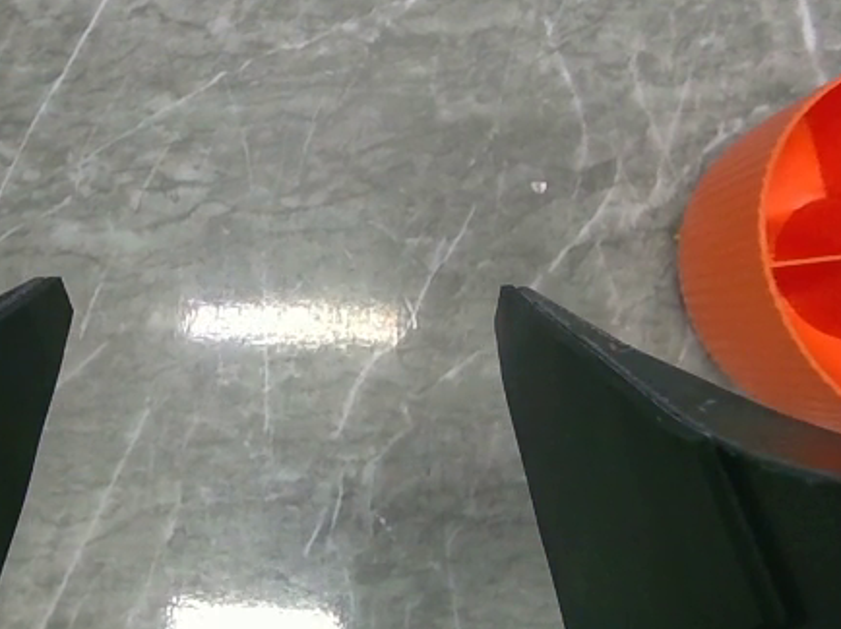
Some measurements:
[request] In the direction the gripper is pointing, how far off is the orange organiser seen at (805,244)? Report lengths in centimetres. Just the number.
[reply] 11.1
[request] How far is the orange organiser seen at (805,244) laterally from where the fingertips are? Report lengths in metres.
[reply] 0.213 right
